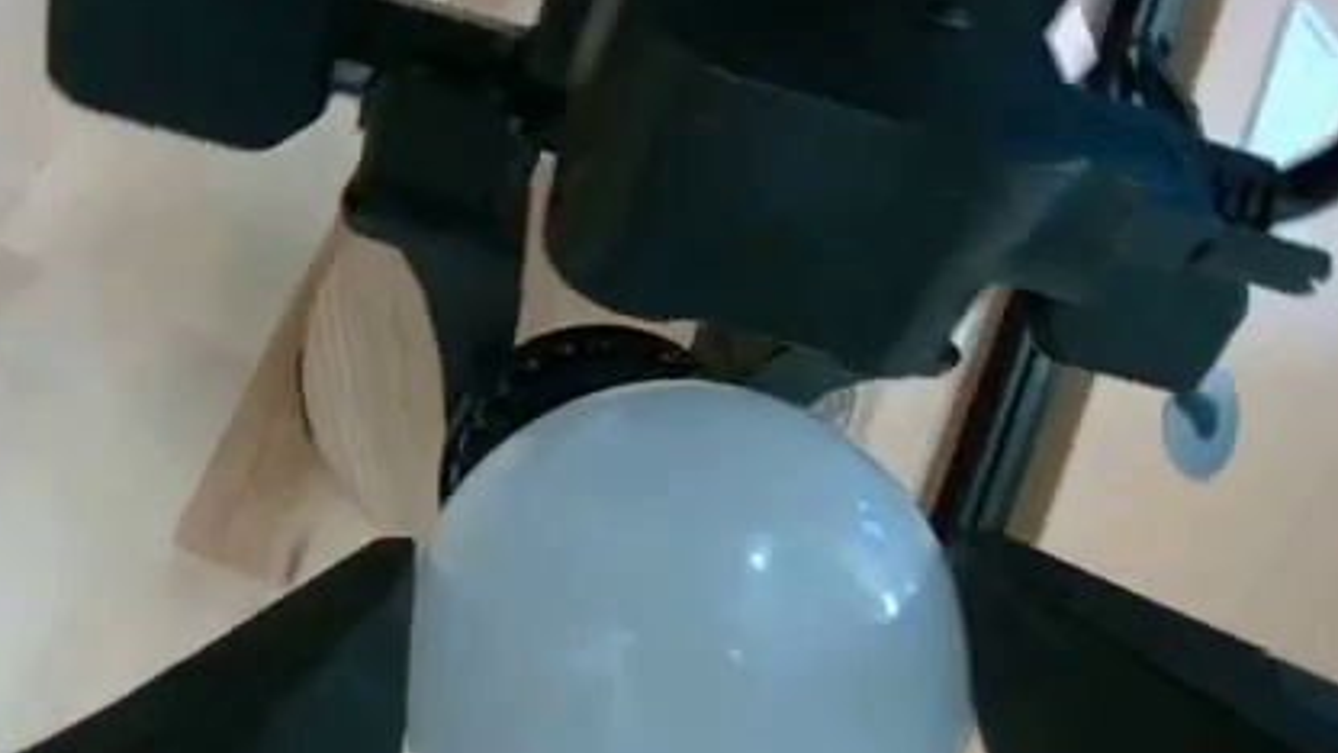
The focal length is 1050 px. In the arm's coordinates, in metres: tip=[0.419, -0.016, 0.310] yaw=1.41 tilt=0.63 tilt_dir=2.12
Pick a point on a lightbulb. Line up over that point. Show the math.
Lightbulb: at (689, 670)
Where the gripper would land: (713, 583)
Gap right in the picture ≈ -0.010 m
Gap up in the picture ≈ -0.007 m
Picture right, in the arm's axes = (cos(yaw), sin(yaw)) = (cos(1.41), sin(1.41)) = (0.160, 0.987)
Picture up, in the arm's axes = (-sin(yaw), cos(yaw)) = (-0.987, 0.160)
Move = gap right × picture right + gap up × picture up = -0.010 × (0.160, 0.987) + (-0.007) × (-0.987, 0.160) = (0.005, -0.011) m
Goal = tip + move = (0.419, -0.016) + (0.005, -0.011) = (0.424, -0.027) m
Length of the move = √(0.005² + (-0.011)²) = 0.012 m
Lined up before the move (within 0.02 m)? 0.012 < 0.02, so yes
